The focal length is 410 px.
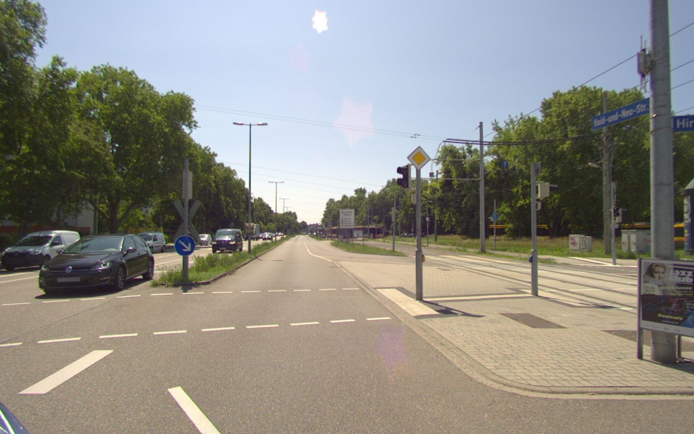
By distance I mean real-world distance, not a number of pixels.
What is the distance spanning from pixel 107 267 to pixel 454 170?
52264mm

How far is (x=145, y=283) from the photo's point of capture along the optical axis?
11.2 m

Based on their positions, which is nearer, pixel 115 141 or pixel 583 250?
pixel 583 250

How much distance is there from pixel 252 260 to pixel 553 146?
4117cm

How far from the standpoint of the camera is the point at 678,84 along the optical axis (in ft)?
17.5

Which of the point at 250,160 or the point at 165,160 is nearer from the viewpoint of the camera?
the point at 250,160

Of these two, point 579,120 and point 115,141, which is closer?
point 115,141

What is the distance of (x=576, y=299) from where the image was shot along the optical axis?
34.0 ft

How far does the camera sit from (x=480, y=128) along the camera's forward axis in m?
32.8

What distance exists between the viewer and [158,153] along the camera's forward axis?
47578 millimetres

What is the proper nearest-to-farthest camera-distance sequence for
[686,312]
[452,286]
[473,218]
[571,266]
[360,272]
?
[686,312] < [452,286] < [360,272] < [571,266] < [473,218]

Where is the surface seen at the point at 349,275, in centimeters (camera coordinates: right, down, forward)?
(6, 212, 1532)

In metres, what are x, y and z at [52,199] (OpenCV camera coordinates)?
(-24.14, -1.40, 31.99)

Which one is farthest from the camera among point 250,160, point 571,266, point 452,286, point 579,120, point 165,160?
point 579,120

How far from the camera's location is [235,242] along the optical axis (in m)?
32.4

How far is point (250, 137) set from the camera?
2713 centimetres

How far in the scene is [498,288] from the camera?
12168mm

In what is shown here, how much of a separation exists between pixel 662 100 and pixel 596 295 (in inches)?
294

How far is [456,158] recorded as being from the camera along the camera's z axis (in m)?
53.2

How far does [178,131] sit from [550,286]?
42182 millimetres

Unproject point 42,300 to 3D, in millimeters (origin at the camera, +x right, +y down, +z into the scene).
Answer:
(-6611, 1758, 8489)

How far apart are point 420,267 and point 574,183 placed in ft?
123

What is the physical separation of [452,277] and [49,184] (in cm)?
2960
